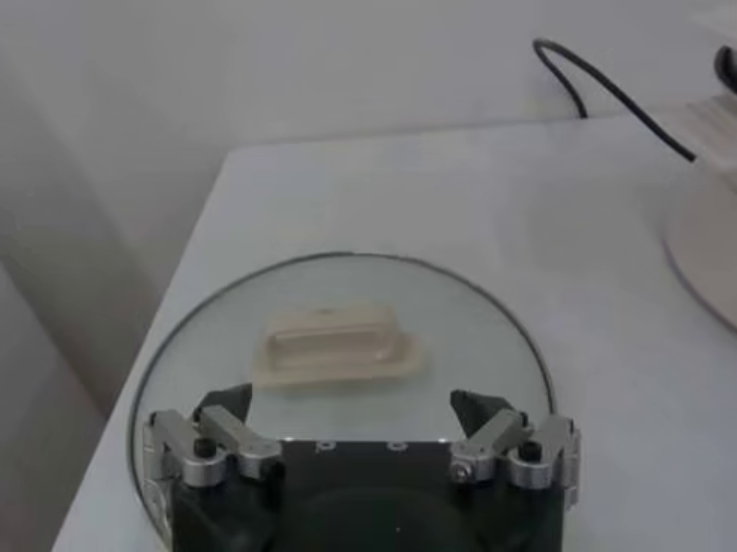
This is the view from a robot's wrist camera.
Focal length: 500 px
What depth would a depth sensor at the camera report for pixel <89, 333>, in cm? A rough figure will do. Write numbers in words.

Eighty-seven centimetres.

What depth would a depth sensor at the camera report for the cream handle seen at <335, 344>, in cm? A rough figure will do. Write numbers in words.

Thirty-one centimetres.

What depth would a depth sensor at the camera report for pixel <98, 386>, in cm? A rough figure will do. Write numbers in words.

Ninety-seven centimetres.

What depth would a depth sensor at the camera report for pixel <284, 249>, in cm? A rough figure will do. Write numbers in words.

Forty-seven centimetres.

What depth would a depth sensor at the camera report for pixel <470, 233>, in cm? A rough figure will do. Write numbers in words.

Forty-seven centimetres.

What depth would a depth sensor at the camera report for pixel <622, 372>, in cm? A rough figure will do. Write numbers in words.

Thirty-four centimetres.

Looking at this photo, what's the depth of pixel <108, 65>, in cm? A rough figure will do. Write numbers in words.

Fifty-eight centimetres.

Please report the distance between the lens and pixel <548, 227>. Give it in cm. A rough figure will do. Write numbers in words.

Forty-eight centimetres.

